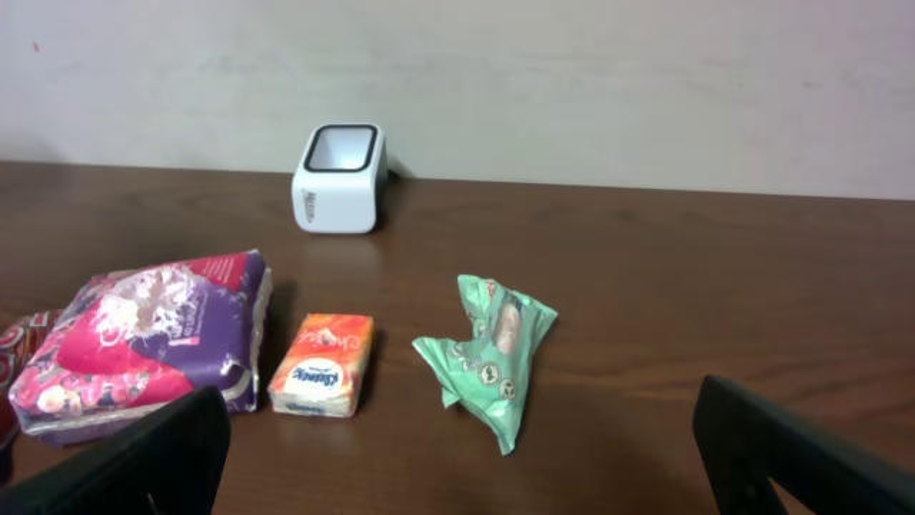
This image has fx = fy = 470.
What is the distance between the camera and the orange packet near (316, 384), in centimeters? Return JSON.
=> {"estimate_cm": 28.2}
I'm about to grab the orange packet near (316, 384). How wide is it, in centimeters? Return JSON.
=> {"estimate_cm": 5.1}
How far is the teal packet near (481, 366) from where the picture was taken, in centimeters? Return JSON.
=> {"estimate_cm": 27.7}
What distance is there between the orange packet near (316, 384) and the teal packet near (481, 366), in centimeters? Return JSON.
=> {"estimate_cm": 10.1}
